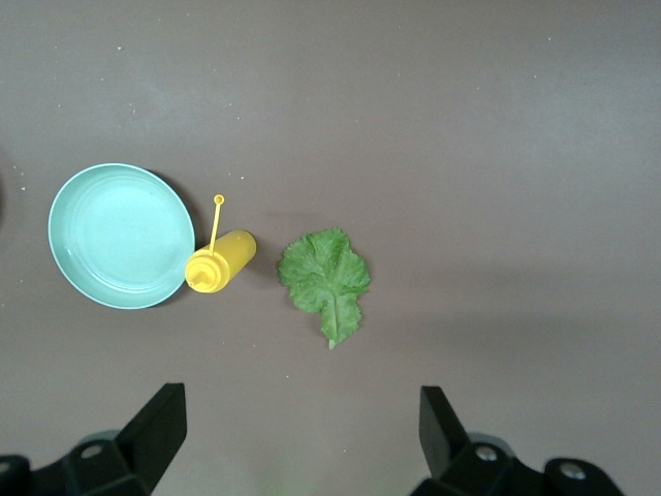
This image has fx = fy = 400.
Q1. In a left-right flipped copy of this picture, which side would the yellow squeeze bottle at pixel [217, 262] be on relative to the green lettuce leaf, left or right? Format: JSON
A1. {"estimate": "right"}

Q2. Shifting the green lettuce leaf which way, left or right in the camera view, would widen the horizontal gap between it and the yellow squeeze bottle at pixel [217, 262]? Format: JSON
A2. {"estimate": "right"}

